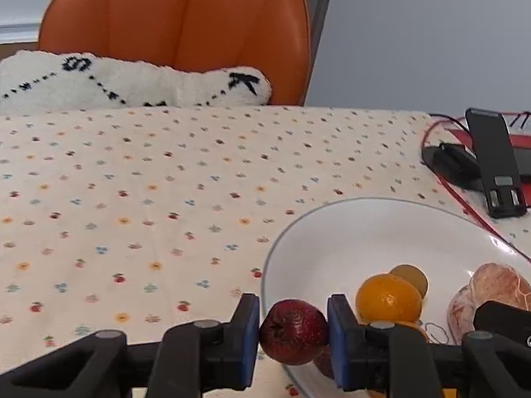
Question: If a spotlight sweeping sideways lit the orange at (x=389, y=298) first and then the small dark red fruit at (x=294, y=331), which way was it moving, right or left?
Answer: left

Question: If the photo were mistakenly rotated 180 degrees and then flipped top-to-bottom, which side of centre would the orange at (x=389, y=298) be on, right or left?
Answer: left

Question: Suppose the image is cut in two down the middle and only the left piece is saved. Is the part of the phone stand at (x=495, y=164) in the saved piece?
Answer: no

